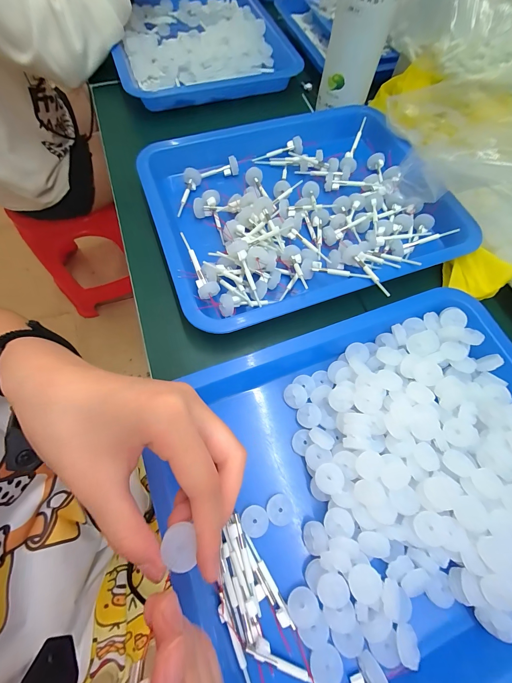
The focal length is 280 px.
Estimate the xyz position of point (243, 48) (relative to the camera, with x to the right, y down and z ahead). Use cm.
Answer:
(-2.0, -46.7, 45.0)

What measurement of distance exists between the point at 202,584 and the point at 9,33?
65.0cm

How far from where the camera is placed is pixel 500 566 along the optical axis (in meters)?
0.188

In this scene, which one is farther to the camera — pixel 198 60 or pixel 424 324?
pixel 198 60

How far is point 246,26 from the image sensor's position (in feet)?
1.541

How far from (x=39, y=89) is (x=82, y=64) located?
183mm

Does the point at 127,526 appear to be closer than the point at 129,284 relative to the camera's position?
Yes

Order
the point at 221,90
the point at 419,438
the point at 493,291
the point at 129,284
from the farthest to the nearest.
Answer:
the point at 129,284
the point at 221,90
the point at 493,291
the point at 419,438

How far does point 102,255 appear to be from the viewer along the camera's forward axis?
120.9cm

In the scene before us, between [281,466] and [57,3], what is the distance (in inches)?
23.89

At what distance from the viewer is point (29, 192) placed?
24.11 inches

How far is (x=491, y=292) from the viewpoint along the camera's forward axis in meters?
0.286

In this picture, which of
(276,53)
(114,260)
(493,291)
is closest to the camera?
(493,291)

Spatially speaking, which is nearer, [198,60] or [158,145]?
[158,145]

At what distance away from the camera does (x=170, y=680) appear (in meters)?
0.093

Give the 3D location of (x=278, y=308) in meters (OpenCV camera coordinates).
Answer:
(0.021, -0.030, 0.259)

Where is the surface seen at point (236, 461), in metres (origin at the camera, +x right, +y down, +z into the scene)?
(-0.011, 0.066, 0.156)

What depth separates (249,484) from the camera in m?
0.229

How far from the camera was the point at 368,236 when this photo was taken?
1.041ft

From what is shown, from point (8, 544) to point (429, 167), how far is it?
0.570 metres

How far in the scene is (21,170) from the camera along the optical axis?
575 millimetres

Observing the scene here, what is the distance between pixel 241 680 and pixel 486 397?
0.891 feet

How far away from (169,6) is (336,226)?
570 millimetres
